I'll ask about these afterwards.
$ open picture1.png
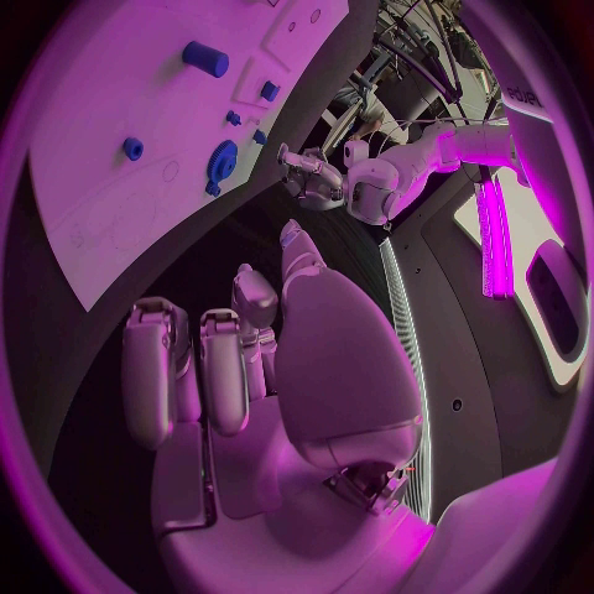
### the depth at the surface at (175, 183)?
~164 mm

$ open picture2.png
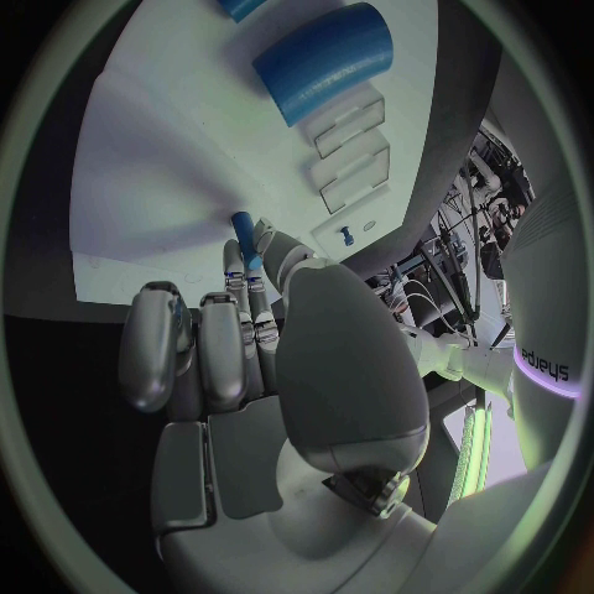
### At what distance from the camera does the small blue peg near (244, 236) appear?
~124 mm

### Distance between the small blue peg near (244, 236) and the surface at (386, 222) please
~247 mm

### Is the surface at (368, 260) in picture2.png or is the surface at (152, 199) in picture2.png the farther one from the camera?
the surface at (368, 260) in picture2.png

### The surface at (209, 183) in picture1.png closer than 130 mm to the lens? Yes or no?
no

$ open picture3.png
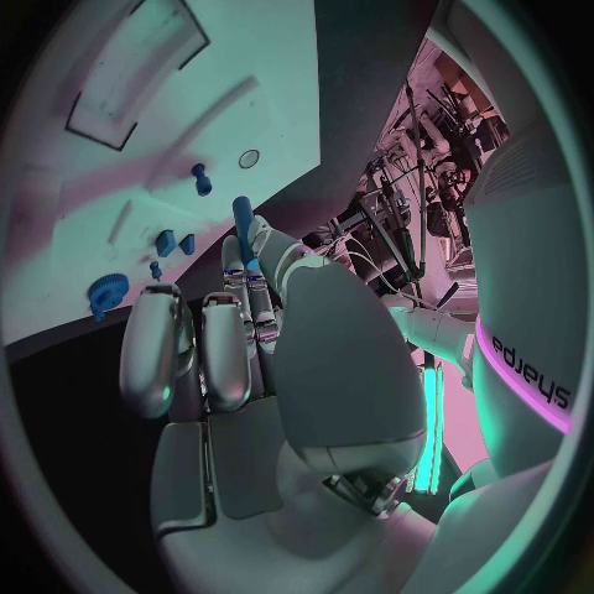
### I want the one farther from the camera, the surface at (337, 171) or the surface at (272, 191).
the surface at (337, 171)

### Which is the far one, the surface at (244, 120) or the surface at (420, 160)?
the surface at (420, 160)

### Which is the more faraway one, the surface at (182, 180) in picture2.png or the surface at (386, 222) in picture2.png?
the surface at (386, 222) in picture2.png

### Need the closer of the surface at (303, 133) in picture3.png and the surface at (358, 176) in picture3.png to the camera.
the surface at (303, 133) in picture3.png

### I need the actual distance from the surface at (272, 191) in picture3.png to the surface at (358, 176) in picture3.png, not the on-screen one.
~242 mm

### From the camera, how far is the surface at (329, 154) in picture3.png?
~214 mm

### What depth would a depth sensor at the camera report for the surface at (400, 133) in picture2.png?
~107 mm

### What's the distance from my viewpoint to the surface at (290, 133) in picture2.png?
~93 mm

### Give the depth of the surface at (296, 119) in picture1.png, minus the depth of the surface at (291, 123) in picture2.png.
300 mm

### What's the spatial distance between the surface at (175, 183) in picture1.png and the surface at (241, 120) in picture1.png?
~130 mm

